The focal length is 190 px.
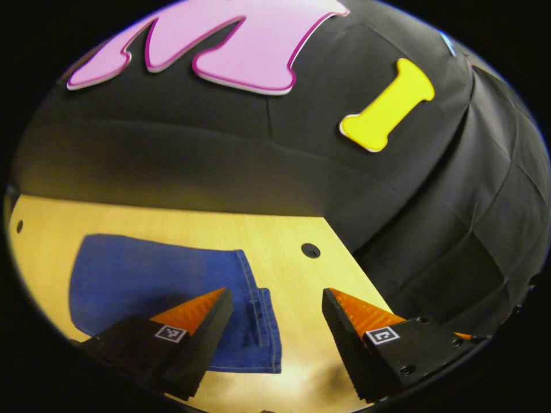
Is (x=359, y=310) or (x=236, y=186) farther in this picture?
(x=236, y=186)

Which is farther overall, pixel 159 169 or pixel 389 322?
pixel 159 169

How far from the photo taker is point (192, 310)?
9.6cm

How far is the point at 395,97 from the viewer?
0.26 meters

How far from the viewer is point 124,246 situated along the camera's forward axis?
0.20 meters

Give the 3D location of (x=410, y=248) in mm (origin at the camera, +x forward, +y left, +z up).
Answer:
(484, -453, -157)

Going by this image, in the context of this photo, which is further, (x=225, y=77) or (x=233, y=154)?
(x=233, y=154)

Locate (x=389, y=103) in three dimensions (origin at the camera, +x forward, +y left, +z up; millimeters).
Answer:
(272, -236, 248)

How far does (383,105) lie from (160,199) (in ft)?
1.66

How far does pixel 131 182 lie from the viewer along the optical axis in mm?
258

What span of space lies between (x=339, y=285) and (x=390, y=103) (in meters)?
0.47

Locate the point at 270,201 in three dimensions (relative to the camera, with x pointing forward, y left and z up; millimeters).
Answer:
(425, 13, 14)

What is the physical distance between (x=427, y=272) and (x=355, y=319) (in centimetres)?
70.7

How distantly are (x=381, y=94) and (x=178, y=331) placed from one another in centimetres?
46.1

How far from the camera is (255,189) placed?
0.38 m

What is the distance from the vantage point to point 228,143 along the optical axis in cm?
27.5

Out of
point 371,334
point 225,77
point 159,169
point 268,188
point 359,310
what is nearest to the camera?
point 371,334

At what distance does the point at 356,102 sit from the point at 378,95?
0.06 meters

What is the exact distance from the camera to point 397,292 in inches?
22.62

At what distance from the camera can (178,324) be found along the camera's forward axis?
7.4 centimetres

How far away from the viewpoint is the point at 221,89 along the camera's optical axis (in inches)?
7.88

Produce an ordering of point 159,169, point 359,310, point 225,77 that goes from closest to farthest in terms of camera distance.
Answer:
point 359,310 < point 225,77 < point 159,169

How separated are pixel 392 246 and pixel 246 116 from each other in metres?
0.60
